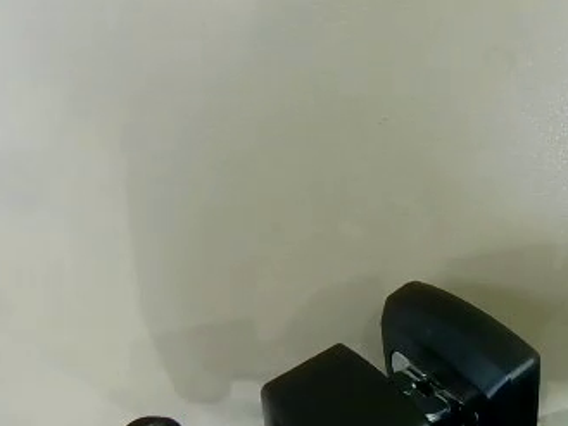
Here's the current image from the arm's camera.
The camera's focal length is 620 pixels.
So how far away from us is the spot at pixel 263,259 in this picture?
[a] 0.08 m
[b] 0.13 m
b
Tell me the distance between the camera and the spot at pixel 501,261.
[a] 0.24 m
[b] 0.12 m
b
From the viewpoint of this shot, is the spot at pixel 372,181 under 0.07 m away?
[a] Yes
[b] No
b
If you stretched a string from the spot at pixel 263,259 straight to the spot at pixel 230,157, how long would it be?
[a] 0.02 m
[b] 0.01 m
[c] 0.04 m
a
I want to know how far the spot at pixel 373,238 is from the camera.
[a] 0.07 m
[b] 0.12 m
b
